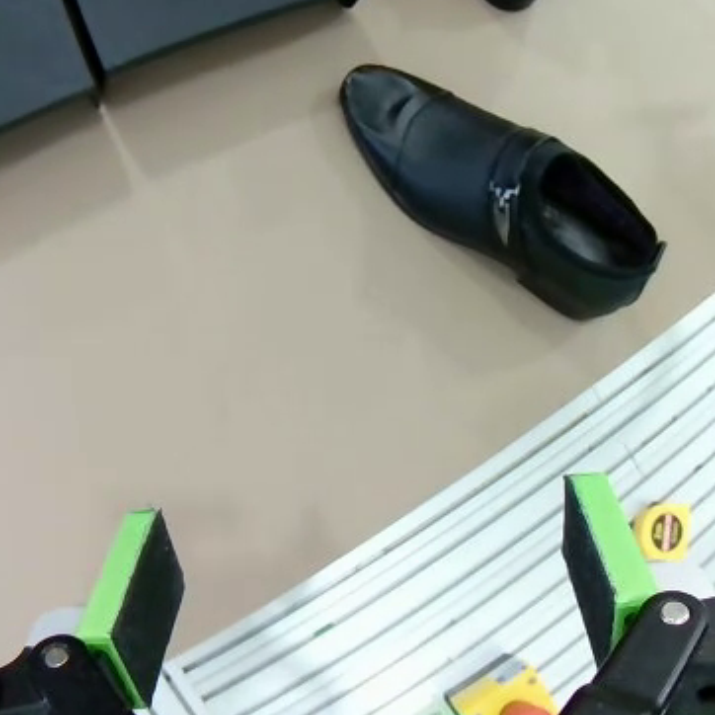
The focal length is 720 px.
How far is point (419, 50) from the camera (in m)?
0.59
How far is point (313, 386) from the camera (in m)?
0.50
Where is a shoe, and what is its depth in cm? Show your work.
Location: (480, 180)
Edges: (458, 241), (528, 129)
Apparent size = sqrt((528 - 458)**2 + (241 - 129)**2) = 132 px
Real size ~ 9.7 cm
Depth = focal length * real size / apparent size = 720 * 9.7 / 132 = 52.9 cm
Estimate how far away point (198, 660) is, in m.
0.56
